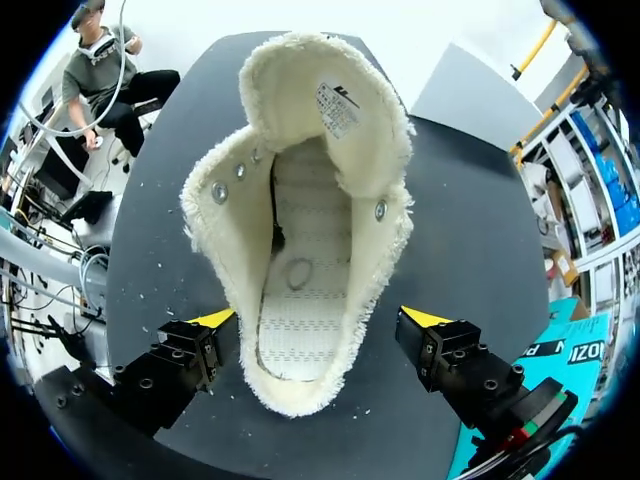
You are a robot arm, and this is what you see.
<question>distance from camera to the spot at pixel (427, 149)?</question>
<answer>24.2 cm</answer>
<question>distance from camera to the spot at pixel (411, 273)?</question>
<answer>18.3 cm</answer>
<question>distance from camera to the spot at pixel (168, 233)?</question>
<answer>16.0 cm</answer>
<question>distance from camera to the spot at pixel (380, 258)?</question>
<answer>8.9 cm</answer>
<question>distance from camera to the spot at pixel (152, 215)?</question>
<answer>16.2 cm</answer>
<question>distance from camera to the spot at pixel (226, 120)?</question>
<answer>21.0 cm</answer>
